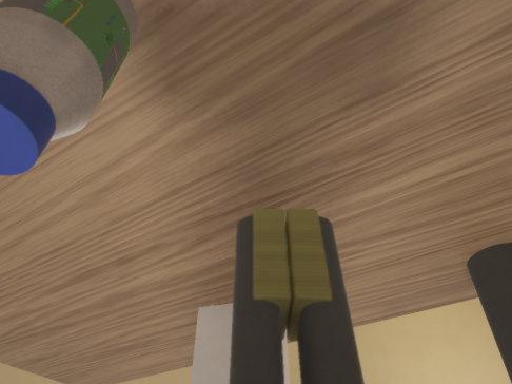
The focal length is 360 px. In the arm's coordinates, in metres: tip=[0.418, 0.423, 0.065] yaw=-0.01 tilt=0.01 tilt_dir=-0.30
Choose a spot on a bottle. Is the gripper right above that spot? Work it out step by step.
Bottle: at (31, 69)
Going straight down, the gripper lands at: (269, 77)
Offset right in the image ≈ -0.074 m
Offset up in the image ≈ 0.043 m
Image right, in the arm's axes = (cos(yaw), sin(yaw)) = (cos(-0.01), sin(-0.01)) = (1.000, -0.010)
Image up, in the arm's axes = (-sin(yaw), cos(yaw)) = (0.010, 1.000)
Move = offset right * image right + offset up * image up = -0.074 * (1.000, -0.010) + 0.043 * (0.010, 1.000) = (-0.074, 0.044) m
Goal = tip + move = (0.418, 0.423) + (-0.074, 0.044) = (0.344, 0.467) m
Distance to move = sqrt((-0.074)^2 + 0.044^2) = 0.086 m
Lined up (within 0.02 m)? 0.086 >= 0.02, so no
